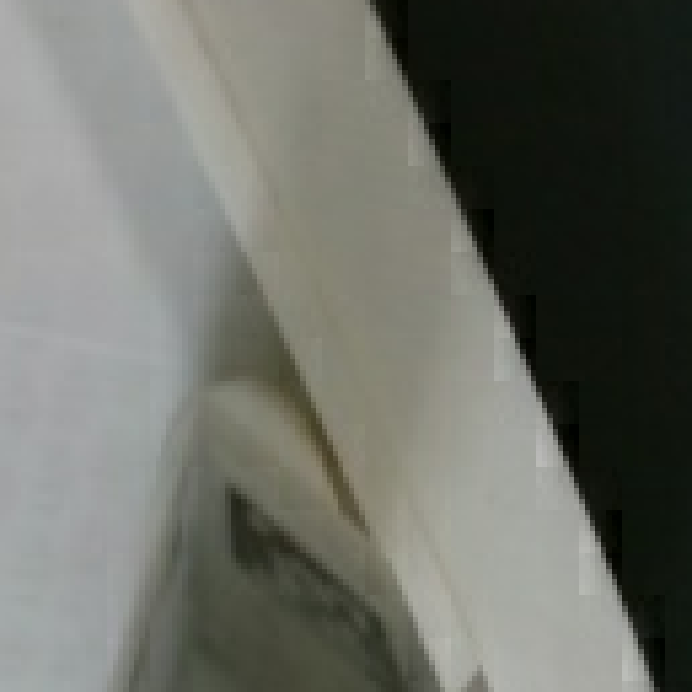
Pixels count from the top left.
[INFO] pixel [619, 603] depth value: 12.9 centimetres.
[INFO] pixel [179, 415] depth (from camera): 14.2 centimetres.
[INFO] depth of pixel [544, 201]: 15.0 centimetres.
[INFO] pixel [453, 587]/pixel [619, 560] farther from lens: Pixel [619, 560].
